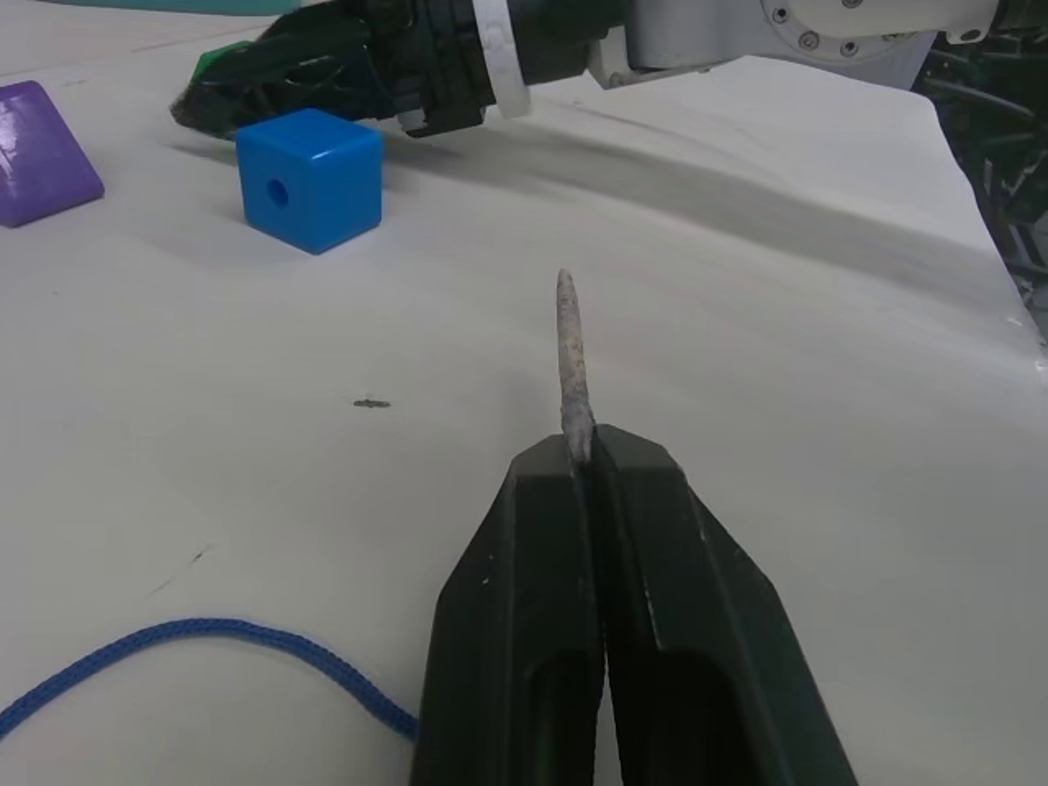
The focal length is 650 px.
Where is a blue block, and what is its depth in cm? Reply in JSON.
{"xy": [310, 179], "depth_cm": 17.0}
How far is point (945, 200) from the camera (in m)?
0.311
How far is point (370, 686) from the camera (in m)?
0.092
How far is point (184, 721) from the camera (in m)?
0.086
